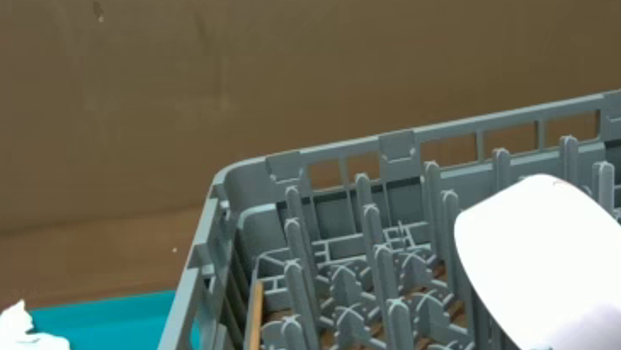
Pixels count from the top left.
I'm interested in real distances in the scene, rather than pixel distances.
From the point at <415, 189> to the point at <152, 0> it is thirty-three centimetres.
The 3D distance between the point at <432, 242> and the point at <225, 60> comes to twenty-nine centimetres.
The depth at the point at <254, 135> is sixty-one centimetres.
Of the point at <162, 289> and the point at <119, 112>, the one nearer the lens is the point at <162, 289>.
The point at <415, 189> appears at a camera distance of forty-six centimetres.
